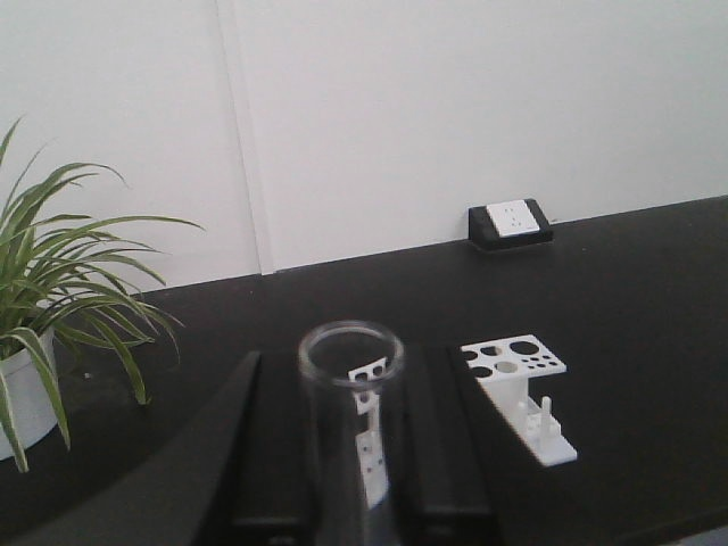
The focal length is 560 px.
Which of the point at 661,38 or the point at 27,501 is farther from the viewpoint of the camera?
the point at 661,38

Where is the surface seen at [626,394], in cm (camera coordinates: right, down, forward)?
(32.9, 17.4, 68.0)

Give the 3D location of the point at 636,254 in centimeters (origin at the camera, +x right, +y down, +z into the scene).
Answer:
(52.8, 0.8, 105.2)

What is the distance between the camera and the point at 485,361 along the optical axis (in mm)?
604

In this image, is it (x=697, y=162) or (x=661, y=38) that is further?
(x=697, y=162)

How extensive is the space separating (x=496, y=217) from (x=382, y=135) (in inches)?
11.47

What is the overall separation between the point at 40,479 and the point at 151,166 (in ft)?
1.826

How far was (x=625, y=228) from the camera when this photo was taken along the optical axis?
1183mm

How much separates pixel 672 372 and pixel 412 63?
26.61 inches

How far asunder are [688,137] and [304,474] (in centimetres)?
141.2

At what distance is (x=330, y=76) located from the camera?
1030 millimetres

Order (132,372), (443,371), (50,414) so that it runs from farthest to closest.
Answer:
1. (132,372)
2. (50,414)
3. (443,371)

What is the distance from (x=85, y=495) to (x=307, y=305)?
18.25 inches

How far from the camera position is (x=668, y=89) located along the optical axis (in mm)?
1195

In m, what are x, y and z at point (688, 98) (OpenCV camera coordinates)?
(0.721, -0.325, 1.213)

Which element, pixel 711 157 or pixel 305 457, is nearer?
pixel 305 457

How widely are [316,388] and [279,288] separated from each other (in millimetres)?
961

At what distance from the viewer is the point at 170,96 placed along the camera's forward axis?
0.979 meters

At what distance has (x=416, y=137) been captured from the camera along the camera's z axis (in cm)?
110.5

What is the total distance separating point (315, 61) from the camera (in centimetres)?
101.6

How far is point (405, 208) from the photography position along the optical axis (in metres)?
1.152

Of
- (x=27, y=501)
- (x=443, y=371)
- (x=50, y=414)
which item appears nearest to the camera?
(x=443, y=371)

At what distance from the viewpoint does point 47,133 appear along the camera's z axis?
954mm
